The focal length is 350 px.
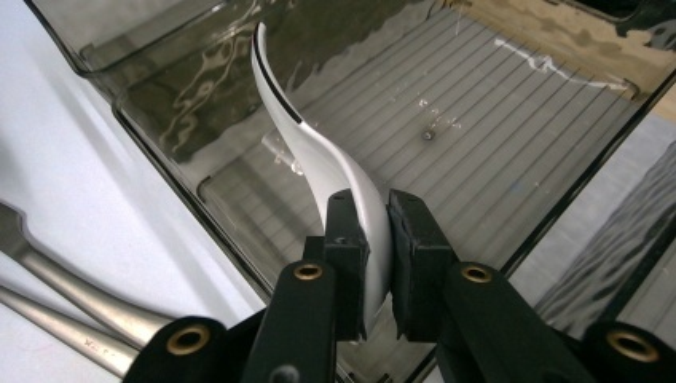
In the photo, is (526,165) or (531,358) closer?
(531,358)

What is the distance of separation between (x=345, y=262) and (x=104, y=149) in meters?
0.224

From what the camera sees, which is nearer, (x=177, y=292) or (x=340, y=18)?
(x=177, y=292)

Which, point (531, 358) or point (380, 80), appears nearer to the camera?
point (531, 358)

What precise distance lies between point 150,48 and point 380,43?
159 millimetres

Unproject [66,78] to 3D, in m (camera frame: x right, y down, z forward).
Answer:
(-0.208, -0.086, 0.264)

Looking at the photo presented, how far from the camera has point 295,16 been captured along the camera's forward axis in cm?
19.3

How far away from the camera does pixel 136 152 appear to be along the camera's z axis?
0.738 feet

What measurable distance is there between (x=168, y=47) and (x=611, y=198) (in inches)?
9.46

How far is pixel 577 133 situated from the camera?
0.689 ft

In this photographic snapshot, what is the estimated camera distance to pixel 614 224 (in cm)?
17.4

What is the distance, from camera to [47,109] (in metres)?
0.250

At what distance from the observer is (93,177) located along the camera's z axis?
0.715 ft

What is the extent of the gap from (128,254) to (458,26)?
0.273 metres

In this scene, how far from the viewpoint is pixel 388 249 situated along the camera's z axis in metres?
0.088

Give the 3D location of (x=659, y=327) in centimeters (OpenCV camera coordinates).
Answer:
(14.6, 6.2, 15.6)

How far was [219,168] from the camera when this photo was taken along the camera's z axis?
0.214 m
